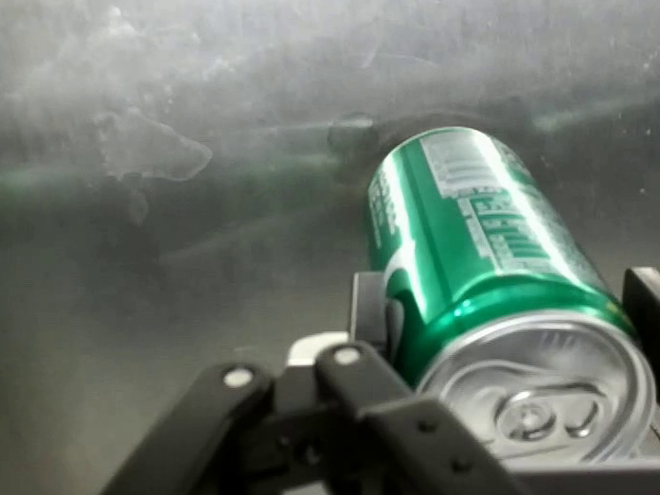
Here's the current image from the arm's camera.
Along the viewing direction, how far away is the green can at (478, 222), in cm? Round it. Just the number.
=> 16
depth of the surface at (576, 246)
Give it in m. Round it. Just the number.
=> 0.16
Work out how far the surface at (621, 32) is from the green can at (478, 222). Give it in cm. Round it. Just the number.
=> 10
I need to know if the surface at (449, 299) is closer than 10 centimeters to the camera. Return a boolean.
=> false
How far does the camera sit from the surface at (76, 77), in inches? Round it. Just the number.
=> 8
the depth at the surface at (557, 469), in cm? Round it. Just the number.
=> 10
